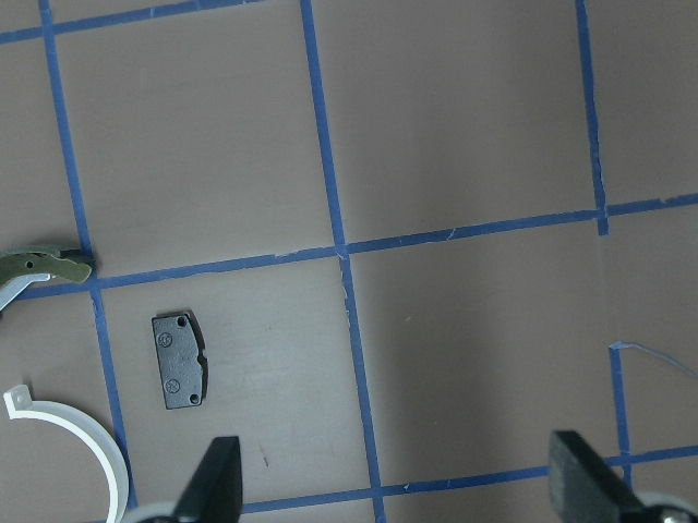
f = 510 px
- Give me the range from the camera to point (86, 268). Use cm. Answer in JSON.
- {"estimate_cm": 46.1}
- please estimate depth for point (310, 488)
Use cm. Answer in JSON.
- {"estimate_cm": 49.3}
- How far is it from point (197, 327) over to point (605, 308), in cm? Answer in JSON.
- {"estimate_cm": 38.5}
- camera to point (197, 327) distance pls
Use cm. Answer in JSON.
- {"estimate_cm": 48.2}
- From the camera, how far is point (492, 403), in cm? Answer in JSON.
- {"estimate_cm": 48.2}
